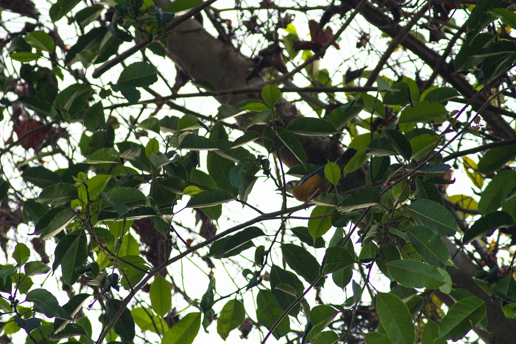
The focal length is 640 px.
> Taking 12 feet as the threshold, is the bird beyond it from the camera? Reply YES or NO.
NO
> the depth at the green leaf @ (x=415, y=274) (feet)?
3.6 feet
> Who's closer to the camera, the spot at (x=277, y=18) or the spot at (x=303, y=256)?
The spot at (x=303, y=256)
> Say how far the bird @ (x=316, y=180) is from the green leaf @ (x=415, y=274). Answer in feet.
1.5 feet
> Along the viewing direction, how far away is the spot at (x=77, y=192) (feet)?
4.1 feet
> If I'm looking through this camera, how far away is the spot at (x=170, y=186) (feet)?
4.1 feet
